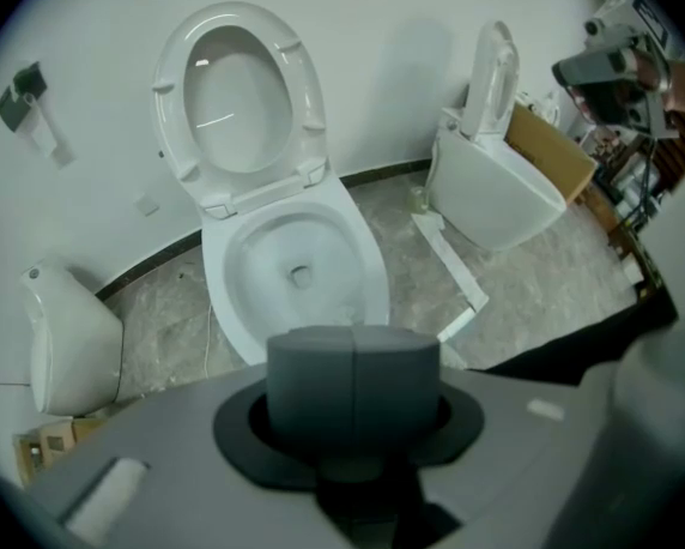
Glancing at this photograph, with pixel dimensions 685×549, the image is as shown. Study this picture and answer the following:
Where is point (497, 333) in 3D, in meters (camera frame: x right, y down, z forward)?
(0.667, 0.260, 0.622)

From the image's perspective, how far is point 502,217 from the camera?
0.608 m

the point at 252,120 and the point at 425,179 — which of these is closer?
the point at 252,120

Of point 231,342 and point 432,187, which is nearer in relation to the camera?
point 231,342

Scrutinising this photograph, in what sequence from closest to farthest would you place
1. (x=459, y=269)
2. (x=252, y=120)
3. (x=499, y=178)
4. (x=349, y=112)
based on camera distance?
(x=252, y=120) → (x=499, y=178) → (x=349, y=112) → (x=459, y=269)

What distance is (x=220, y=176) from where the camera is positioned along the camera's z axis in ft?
1.025

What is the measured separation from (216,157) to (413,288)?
767 millimetres

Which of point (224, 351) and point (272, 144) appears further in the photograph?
point (224, 351)

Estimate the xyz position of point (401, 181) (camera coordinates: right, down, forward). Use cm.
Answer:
(36.9, -57.6, 101.6)

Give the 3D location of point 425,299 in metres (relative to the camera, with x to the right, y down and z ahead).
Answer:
(0.337, 0.101, 0.694)

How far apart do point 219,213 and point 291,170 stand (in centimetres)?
19.7

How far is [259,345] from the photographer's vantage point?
26.0 centimetres

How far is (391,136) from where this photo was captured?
78.6 cm

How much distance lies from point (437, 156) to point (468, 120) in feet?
0.650

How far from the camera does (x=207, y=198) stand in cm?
32.7

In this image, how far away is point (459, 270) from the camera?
0.750 m

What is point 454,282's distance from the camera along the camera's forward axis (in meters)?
0.724

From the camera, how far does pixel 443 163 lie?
69.7 cm

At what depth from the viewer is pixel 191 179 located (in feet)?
0.920

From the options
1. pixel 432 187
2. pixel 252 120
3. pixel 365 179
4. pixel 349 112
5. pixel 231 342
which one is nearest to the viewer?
pixel 231 342

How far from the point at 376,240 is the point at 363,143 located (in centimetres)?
49.6

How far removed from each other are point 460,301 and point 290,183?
765mm

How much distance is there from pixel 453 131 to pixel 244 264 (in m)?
0.923
